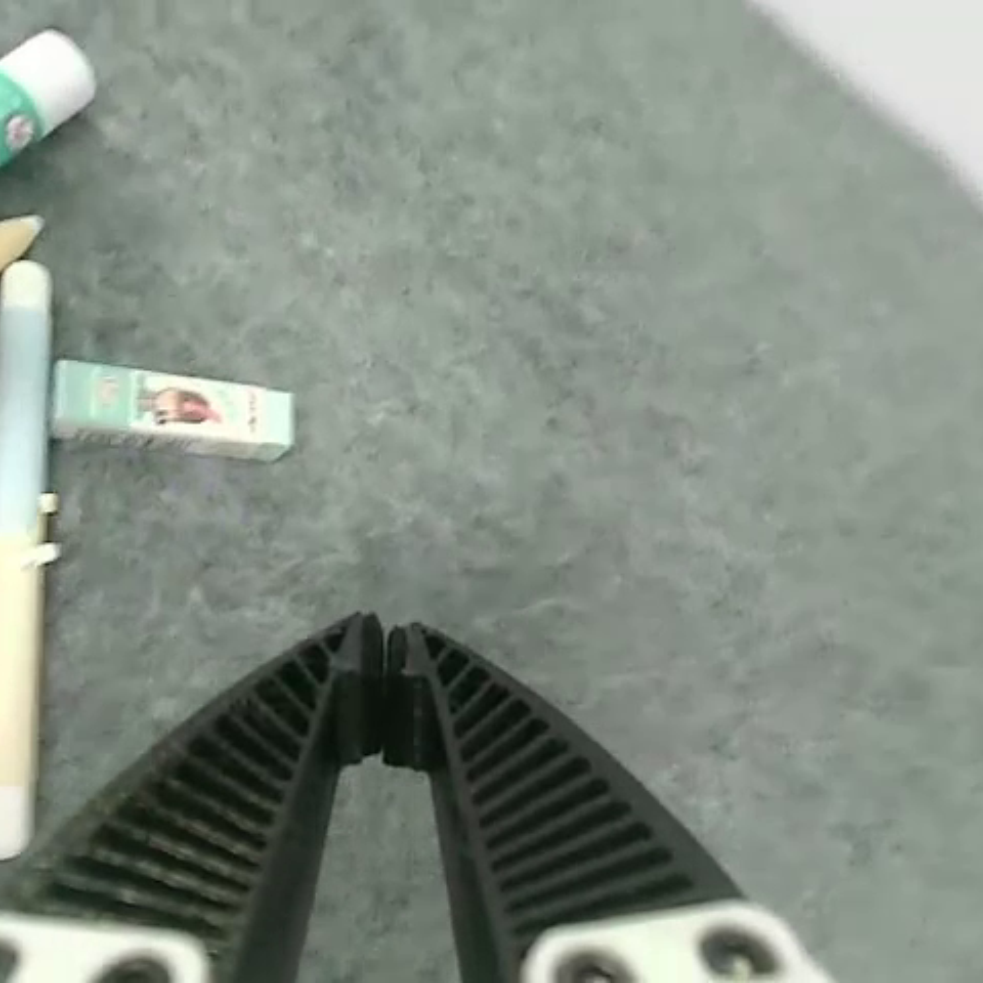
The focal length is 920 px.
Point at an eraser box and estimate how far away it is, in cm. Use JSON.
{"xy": [171, 410], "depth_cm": 22.8}
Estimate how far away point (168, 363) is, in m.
0.246
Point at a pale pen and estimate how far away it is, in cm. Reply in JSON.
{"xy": [7, 556], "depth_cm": 20.7}
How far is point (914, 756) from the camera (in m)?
0.336
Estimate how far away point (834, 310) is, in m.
0.396
